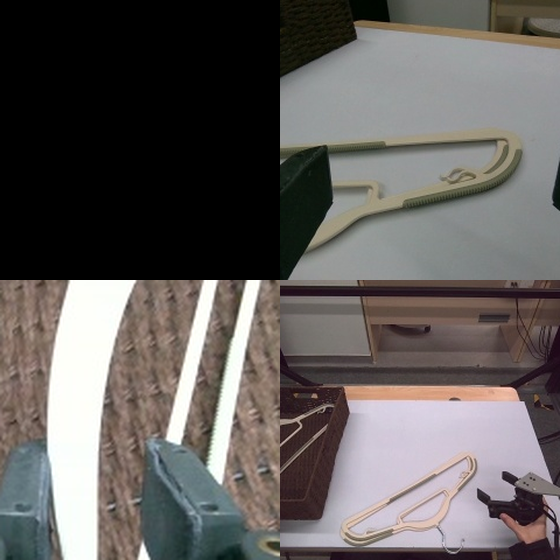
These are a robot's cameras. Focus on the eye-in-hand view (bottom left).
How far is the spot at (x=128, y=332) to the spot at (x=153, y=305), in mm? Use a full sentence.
The vector from the spot at (x=128, y=332) to the spot at (x=153, y=305) has a length of 22 mm.
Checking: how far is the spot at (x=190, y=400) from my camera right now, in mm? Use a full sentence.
Seen from the camera, the spot at (x=190, y=400) lies at a depth of 228 mm.
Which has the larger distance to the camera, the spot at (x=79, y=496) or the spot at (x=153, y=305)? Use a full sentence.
Checking the spot at (x=79, y=496) against the spot at (x=153, y=305), the farther from the camera turns out to be the spot at (x=153, y=305).
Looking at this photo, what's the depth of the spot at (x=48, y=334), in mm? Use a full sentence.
The range from the camera to the spot at (x=48, y=334) is 229 mm.
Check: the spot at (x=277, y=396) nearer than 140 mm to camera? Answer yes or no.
no
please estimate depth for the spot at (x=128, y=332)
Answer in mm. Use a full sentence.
Relative to the camera, the spot at (x=128, y=332) sits at a depth of 238 mm.
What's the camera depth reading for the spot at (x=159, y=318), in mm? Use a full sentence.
The camera sees the spot at (x=159, y=318) at a depth of 246 mm.
